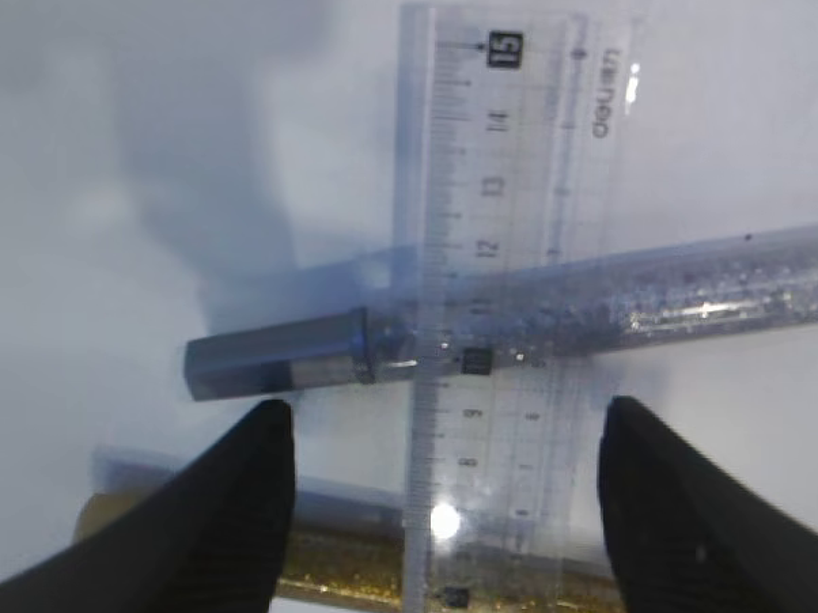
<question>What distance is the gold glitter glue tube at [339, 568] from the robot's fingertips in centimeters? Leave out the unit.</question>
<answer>3.6</answer>
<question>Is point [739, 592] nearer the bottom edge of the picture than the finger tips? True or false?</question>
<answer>true</answer>
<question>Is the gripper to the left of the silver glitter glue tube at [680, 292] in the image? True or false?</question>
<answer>true</answer>
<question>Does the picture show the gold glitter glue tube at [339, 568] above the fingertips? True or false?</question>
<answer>false</answer>
